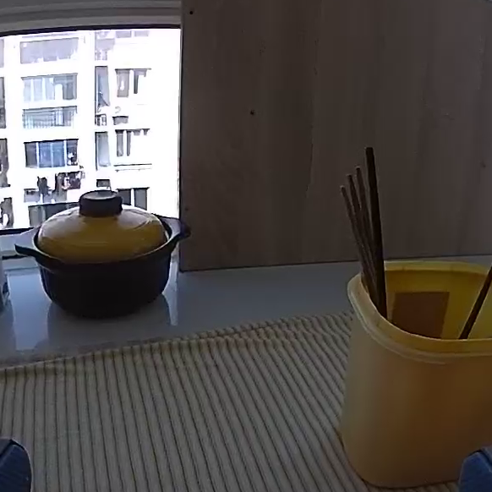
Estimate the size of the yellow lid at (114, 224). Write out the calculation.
True size ~ 13.9 cm
Edge pixels: (37, 232), (159, 220)
Apparent size = sqrt((159 - 37)**2 + (232 - 220)**2) = 123 px
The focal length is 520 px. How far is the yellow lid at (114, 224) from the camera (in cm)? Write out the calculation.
Depth = focal length * true size / apparent size = 520 * 13.9 / 123 = 58.8 cm
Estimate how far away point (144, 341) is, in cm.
52.7
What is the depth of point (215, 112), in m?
0.601
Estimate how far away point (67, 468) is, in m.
0.365
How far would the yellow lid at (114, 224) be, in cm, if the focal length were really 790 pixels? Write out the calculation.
Depth = focal length * true size / apparent size = 790 * 13.9 / 123 = 89.3 cm
